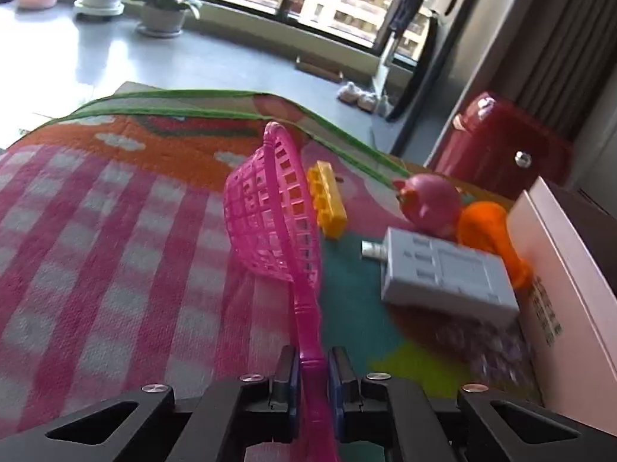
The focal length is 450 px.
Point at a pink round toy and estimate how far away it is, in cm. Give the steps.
Position in the image: (431, 200)
Edge pixels: (396, 193), (460, 213)
Size in pixels = sqrt((460 - 396)^2 + (213 - 193)^2) = 67 px
Real size: about 4.5 cm
Distance = focal length * real size / size in pixels = 450 * 4.5 / 67 = 30.2 cm
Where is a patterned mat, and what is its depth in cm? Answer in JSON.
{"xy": [43, 239], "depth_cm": 17.3}
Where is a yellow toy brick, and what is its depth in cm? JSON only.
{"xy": [328, 194], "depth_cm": 27.1}
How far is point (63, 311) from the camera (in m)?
0.152
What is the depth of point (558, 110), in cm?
97.5
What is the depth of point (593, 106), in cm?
91.8
